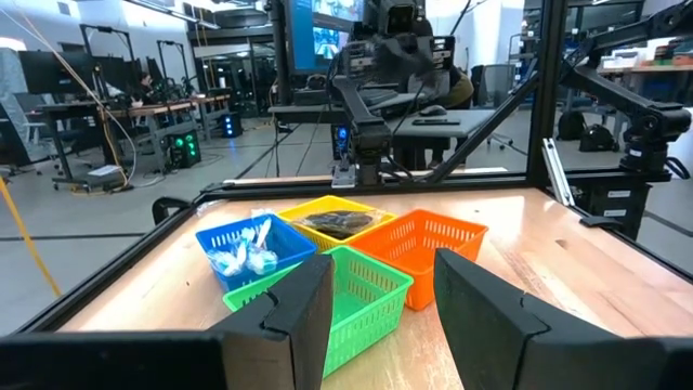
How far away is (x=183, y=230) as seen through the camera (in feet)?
2.114

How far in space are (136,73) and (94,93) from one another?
0.451m

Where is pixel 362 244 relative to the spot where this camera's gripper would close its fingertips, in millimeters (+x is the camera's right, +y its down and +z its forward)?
(6, 39, 339)

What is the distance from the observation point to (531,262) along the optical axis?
467mm

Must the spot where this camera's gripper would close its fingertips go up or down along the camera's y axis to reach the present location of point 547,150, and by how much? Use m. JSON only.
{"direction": "up", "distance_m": 0.121}

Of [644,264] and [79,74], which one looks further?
[79,74]

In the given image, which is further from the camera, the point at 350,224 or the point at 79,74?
the point at 79,74

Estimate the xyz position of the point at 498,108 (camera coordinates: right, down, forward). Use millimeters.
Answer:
(317, -192, 742)

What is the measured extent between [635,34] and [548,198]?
379 mm

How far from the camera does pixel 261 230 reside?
1.647ft

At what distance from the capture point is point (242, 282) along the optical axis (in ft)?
1.222

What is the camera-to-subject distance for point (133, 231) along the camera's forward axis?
239.1cm

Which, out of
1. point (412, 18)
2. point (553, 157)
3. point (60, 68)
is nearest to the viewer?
point (412, 18)

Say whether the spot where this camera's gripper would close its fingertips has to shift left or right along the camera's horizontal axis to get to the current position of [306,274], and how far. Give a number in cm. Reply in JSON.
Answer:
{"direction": "left", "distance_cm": 2.0}

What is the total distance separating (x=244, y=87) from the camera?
4621 millimetres

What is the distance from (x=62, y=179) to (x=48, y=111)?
0.646m

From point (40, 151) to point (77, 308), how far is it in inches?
164.85

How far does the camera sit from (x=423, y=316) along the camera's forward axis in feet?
1.236

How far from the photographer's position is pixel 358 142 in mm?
729

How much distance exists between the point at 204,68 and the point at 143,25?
2.518 ft

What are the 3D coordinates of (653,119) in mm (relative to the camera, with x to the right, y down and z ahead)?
(634, -165, 723)

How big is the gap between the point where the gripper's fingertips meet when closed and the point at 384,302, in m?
0.232

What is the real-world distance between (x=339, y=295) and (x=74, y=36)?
4.590 m

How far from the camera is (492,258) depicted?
48.3cm

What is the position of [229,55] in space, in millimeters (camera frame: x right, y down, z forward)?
(-1547, -1838, 4477)

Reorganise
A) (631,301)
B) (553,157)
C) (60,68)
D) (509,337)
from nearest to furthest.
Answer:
(509,337), (631,301), (553,157), (60,68)
